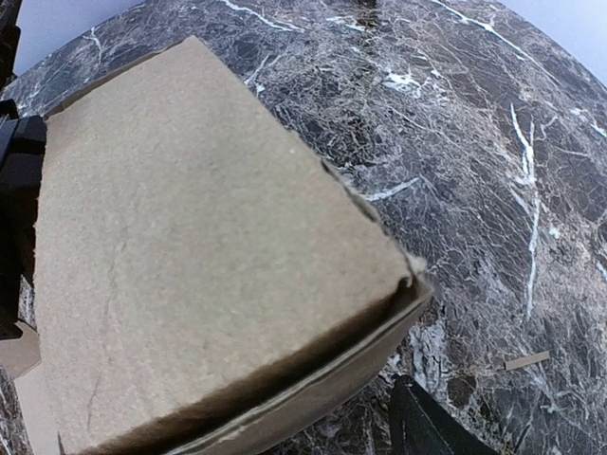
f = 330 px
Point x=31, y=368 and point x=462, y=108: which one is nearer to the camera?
point x=31, y=368
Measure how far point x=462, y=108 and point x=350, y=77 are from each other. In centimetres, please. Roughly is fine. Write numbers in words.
nine centimetres
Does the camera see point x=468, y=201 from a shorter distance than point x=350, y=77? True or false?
true
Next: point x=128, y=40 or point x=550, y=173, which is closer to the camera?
point x=550, y=173
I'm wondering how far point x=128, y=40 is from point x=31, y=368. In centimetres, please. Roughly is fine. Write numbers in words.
thirty-seven centimetres
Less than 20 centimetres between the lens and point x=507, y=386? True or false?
true
